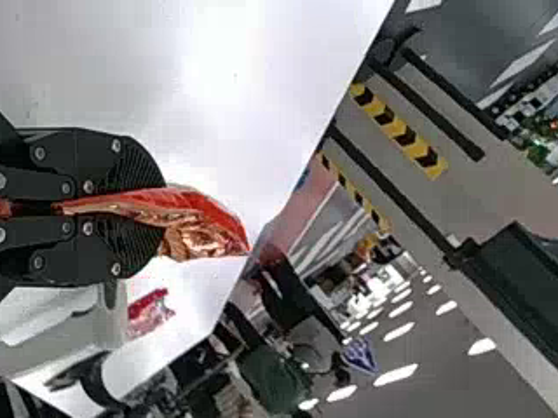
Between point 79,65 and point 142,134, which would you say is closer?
point 79,65

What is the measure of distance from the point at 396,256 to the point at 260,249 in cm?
882.6

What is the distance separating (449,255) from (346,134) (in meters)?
1.23

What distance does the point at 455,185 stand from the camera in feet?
7.45

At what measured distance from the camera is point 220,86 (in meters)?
0.34

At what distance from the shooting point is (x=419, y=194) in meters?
2.23

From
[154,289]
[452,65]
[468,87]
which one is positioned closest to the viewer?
[154,289]

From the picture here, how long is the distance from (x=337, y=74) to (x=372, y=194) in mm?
2299

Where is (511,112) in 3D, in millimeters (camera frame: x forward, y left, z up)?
(8227, -5122, 2135)

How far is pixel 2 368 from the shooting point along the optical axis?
427mm

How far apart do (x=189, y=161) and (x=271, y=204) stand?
0.32 metres

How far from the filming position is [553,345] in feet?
4.60

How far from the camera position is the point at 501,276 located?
1470 mm

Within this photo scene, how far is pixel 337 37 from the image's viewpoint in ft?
1.33

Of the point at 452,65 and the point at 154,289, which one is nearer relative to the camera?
the point at 154,289

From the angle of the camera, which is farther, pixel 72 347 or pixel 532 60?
pixel 532 60

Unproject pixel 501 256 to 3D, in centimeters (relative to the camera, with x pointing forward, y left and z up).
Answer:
(146.3, -86.7, -18.7)

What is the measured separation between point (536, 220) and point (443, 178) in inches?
24.82

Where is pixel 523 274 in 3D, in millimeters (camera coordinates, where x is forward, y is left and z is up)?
(1428, -934, -250)

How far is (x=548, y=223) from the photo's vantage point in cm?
230.2

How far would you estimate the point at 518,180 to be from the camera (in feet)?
8.03

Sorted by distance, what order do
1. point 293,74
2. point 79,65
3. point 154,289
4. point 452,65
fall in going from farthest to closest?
point 452,65 → point 154,289 → point 293,74 → point 79,65

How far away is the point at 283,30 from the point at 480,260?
145.8 cm
